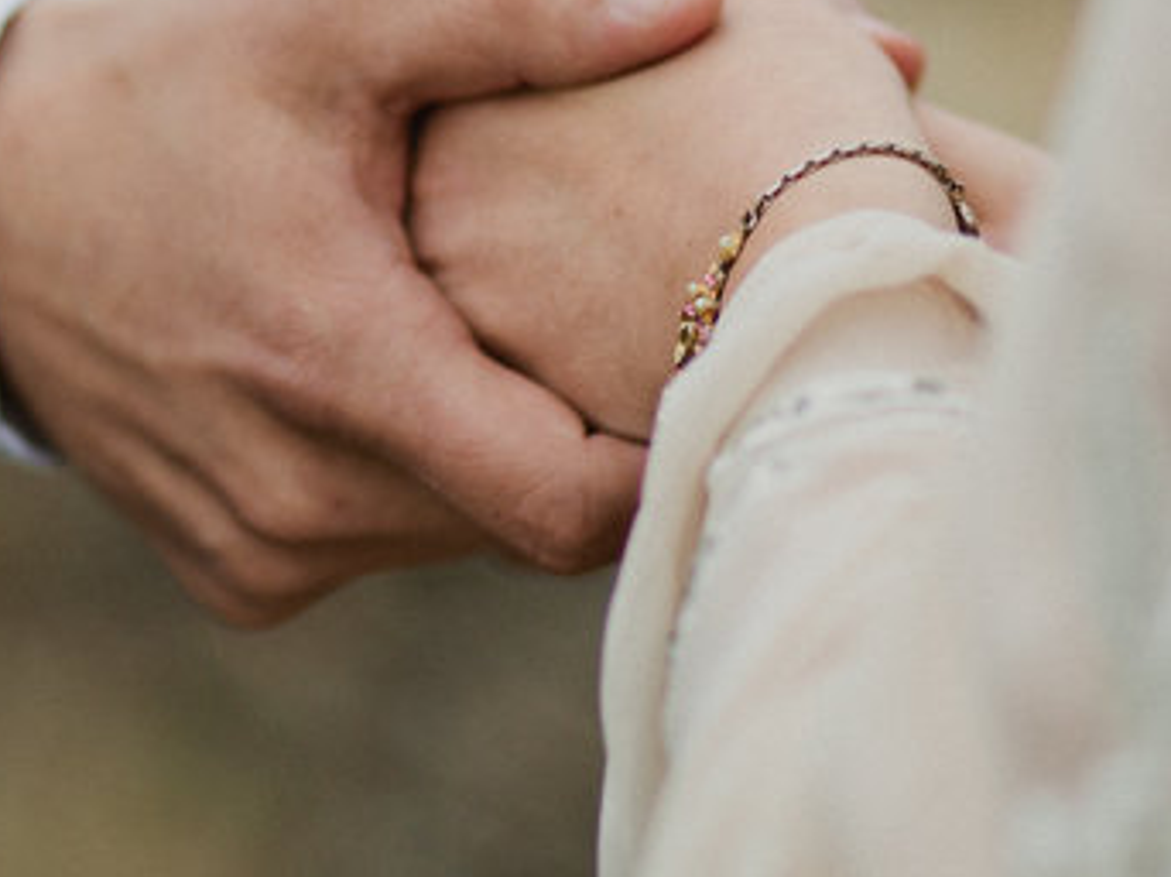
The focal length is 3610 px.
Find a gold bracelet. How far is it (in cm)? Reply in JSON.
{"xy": [754, 214], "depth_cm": 64.3}
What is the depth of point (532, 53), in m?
0.71
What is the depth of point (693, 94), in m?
0.70
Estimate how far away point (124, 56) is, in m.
0.70
